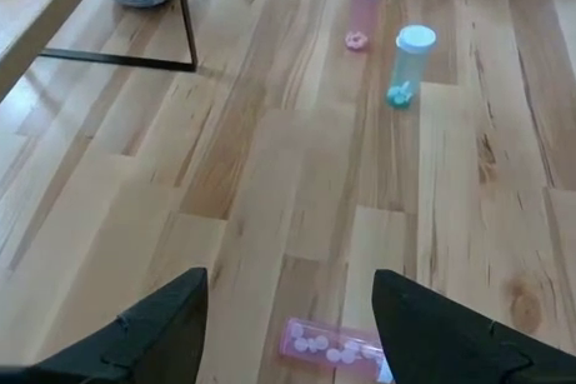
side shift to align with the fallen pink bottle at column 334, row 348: Right: 1.3 inches.
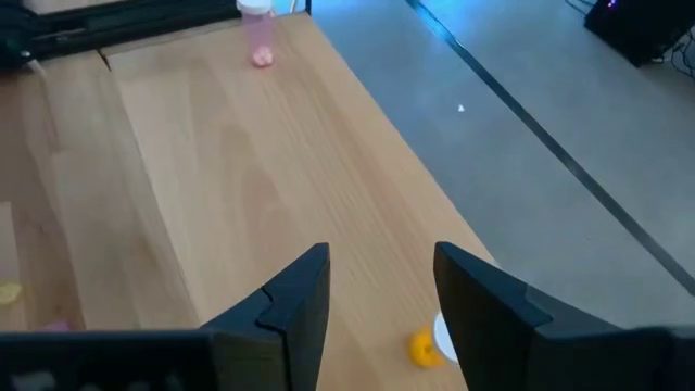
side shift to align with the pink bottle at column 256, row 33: Left: 3.7 inches.
